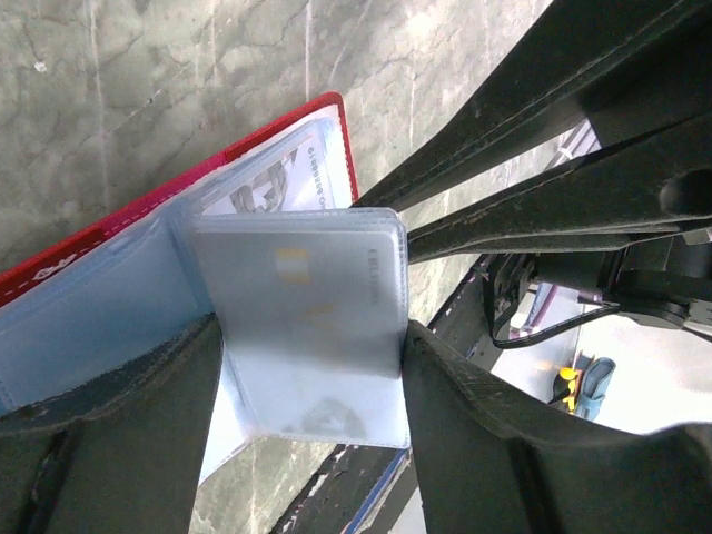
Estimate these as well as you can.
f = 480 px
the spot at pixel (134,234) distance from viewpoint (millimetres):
120
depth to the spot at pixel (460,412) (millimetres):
82
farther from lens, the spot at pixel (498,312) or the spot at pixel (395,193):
spot at pixel (498,312)
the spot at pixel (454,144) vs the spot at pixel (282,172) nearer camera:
spot at pixel (454,144)
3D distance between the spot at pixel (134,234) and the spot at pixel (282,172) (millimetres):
50
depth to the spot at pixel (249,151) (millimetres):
154
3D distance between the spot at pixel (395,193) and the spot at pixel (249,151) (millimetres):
57
